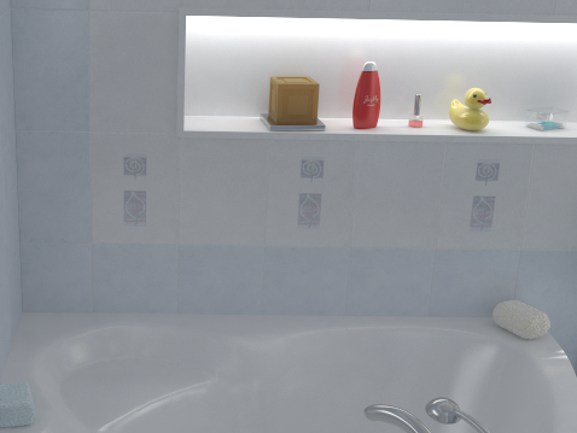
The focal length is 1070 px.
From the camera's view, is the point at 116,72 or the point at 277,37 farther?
the point at 277,37

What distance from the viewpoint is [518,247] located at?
3236 millimetres

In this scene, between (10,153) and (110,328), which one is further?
(110,328)

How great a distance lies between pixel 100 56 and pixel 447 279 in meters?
1.21

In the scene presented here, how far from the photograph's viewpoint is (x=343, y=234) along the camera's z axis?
3.17 m

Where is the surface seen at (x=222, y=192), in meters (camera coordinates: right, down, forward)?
(-0.19, -0.07, 3.09)

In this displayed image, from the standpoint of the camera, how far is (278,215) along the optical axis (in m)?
3.13

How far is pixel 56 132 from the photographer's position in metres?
2.98

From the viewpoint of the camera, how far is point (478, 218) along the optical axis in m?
3.19

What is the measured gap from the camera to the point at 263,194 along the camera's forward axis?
10.2 feet

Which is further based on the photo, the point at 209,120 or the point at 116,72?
the point at 209,120

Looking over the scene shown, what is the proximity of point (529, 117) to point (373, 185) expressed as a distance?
0.51 m

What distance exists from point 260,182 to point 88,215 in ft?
1.65

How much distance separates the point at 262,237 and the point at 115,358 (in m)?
0.56

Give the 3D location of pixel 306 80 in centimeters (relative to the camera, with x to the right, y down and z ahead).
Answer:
(5, -39, 314)

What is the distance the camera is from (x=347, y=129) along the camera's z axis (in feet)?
10.2

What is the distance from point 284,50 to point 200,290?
0.75 meters

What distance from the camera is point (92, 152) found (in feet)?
9.88

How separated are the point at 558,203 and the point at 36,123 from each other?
1.52 metres

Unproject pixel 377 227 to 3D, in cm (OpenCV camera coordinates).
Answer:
(26, 3, 317)

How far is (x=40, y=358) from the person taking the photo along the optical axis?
113 inches
